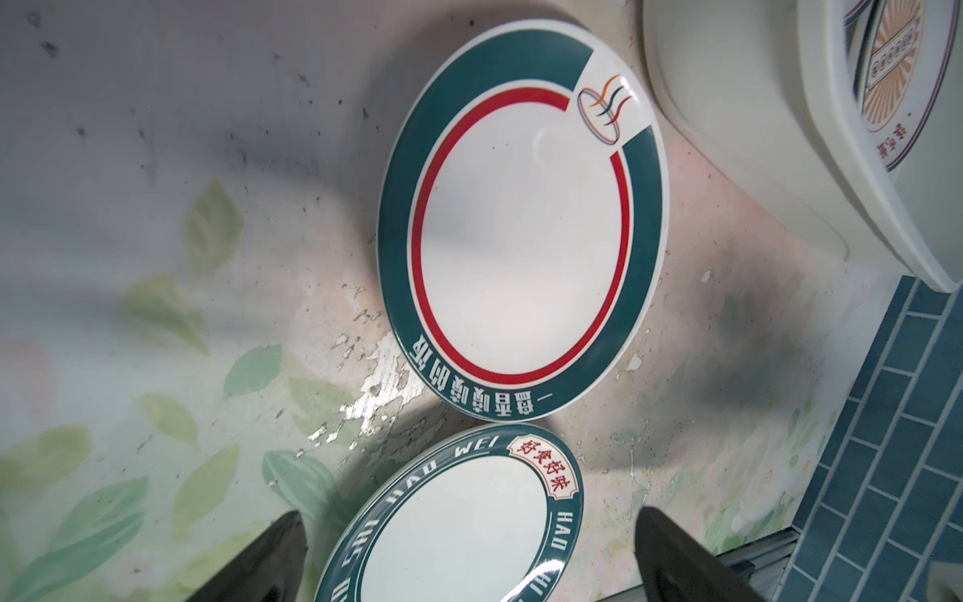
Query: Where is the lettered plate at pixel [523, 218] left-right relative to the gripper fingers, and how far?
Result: 32 millimeters to the right
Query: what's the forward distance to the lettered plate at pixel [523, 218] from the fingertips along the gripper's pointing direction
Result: 127 millimeters
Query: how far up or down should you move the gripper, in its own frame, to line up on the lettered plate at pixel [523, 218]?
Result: 55 millimeters up
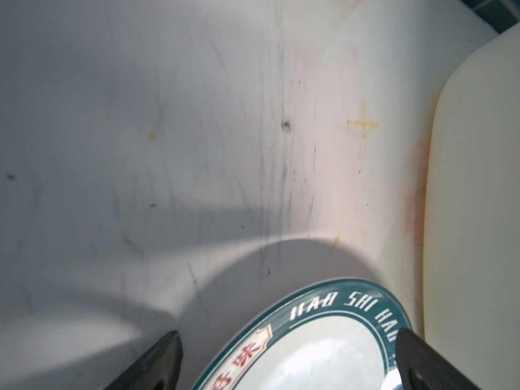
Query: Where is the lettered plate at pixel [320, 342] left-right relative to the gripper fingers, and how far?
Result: 20 millimeters to the right
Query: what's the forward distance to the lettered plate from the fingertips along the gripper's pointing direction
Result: 18 millimeters
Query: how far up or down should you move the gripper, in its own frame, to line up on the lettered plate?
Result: 28 millimeters down
